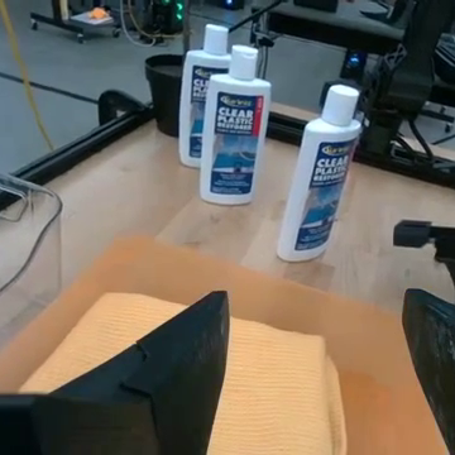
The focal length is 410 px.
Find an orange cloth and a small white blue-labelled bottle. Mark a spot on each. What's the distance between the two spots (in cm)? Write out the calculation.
Orange cloth: at (279, 410), depth ~ 24.8 cm
Small white blue-labelled bottle: at (333, 130), depth ~ 35.5 cm
Difference in the image plane ~ 20.1 cm
Depth difference = 35.5 - 24.8 = 10.7 cm
Total distance = sqrt(difference in the image plane**2 + depth difference**2) = sqrt(20.1**2 + 10.7**2) = 22.8 cm
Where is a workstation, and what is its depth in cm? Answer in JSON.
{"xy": [100, 231], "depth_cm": 42.5}
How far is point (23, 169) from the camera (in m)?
0.462
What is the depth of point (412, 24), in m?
0.550
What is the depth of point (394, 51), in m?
0.594
